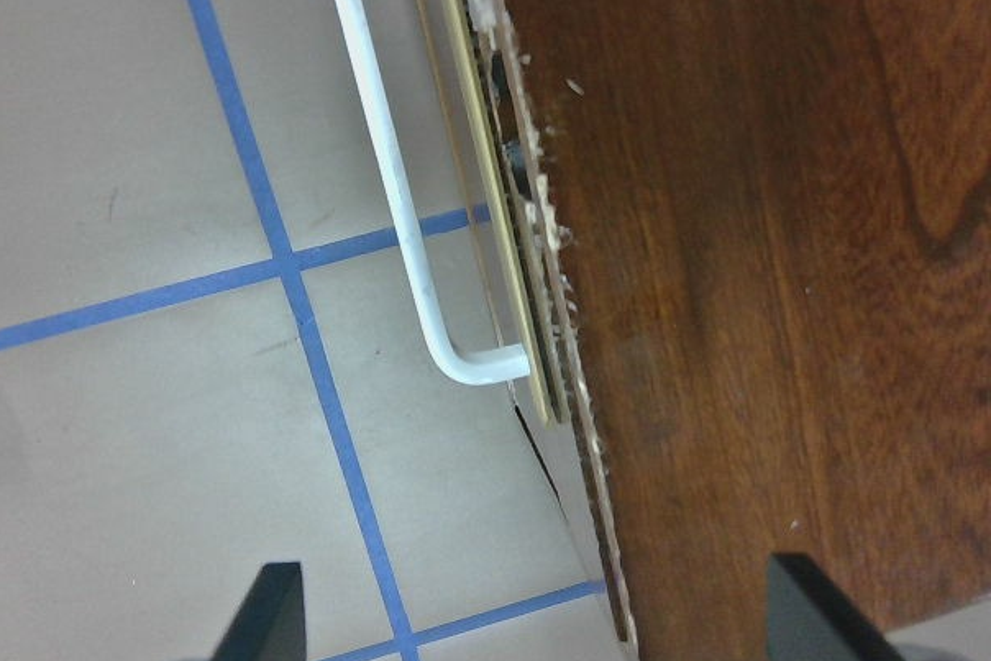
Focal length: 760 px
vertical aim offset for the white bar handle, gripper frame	2.7 cm up
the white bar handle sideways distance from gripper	0.5 cm to the left
